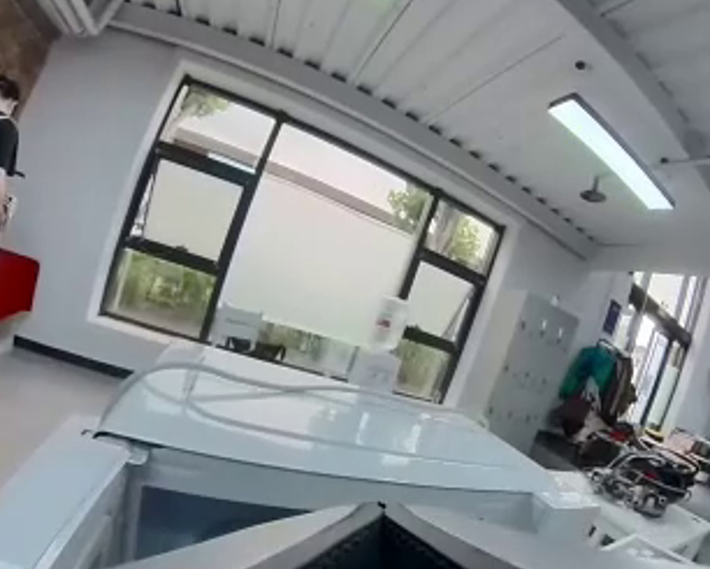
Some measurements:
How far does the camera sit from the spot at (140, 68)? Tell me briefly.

8.1 ft.

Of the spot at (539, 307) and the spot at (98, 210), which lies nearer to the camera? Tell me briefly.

Should be the spot at (98, 210).

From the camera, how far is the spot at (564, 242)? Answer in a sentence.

It's roughly 12.0 ft from the lens.

